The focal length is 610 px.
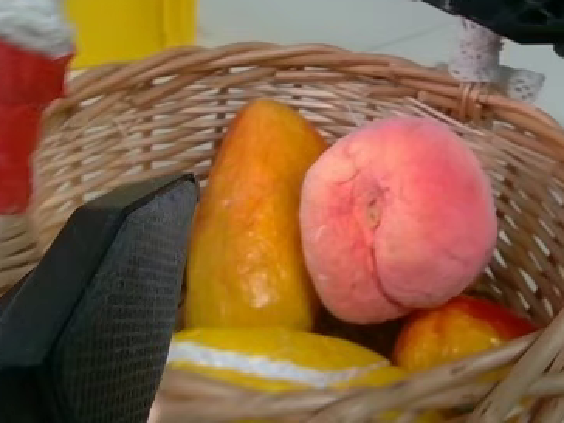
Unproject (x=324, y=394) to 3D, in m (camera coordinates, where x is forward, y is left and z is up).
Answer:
(0.106, -0.007, -0.031)

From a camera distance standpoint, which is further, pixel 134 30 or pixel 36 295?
pixel 134 30

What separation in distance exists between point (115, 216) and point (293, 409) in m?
0.047

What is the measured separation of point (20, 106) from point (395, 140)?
117 mm

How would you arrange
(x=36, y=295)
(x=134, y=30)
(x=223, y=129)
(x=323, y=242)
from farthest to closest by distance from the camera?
1. (x=134, y=30)
2. (x=223, y=129)
3. (x=323, y=242)
4. (x=36, y=295)

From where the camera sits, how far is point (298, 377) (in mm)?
172

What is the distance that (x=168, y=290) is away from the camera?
0.096 m

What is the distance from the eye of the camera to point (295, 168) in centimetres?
22.7

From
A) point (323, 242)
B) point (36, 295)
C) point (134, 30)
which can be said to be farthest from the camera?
point (134, 30)

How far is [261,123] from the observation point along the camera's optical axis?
239mm

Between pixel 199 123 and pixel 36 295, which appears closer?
pixel 36 295

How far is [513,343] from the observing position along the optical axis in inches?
4.61

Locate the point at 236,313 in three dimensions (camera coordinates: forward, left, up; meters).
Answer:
(0.203, 0.014, -0.032)

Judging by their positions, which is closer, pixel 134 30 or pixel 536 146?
pixel 536 146

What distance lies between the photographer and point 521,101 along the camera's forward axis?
0.718ft

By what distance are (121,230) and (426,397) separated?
0.062 meters

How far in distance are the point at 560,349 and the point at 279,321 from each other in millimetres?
99

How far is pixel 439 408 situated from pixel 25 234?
0.268ft

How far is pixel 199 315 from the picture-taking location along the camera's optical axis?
0.689 feet

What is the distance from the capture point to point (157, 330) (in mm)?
90

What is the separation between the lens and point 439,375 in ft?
0.359

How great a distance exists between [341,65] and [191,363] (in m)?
0.140

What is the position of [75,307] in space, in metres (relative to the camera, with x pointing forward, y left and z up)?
(0.066, 0.021, -0.010)
